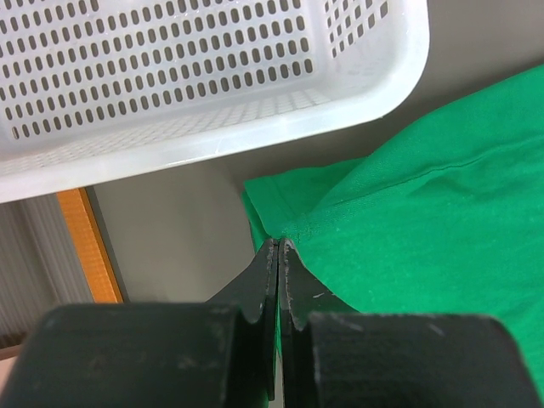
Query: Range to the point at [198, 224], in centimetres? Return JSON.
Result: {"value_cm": 28.6}
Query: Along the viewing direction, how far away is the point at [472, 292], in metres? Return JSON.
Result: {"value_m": 0.284}
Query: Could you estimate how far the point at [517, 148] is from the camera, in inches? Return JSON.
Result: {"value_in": 10.3}
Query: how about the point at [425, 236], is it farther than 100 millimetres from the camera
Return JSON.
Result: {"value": true}
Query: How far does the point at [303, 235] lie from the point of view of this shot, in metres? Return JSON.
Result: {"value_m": 0.272}
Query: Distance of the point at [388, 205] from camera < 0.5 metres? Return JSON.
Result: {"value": true}
